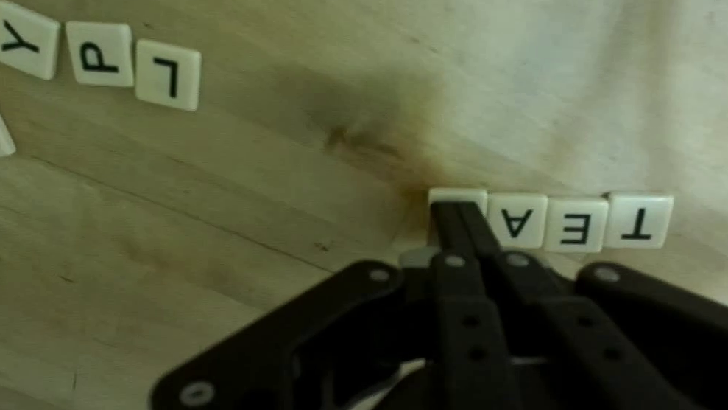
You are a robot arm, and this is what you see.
Who's farther from the camera here, the spot at pixel (587,4) or the spot at pixel (219,197)?
spot at pixel (219,197)
What is the distance between the camera and the spot at pixel (282,197)? Use metres.
0.183
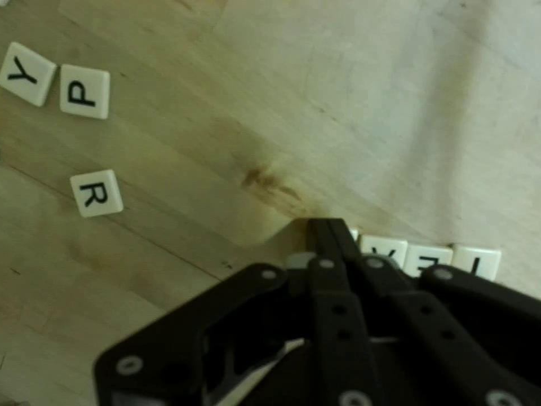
What is the distance between the camera and the spot at pixel (165,150)? Use metres.
0.170
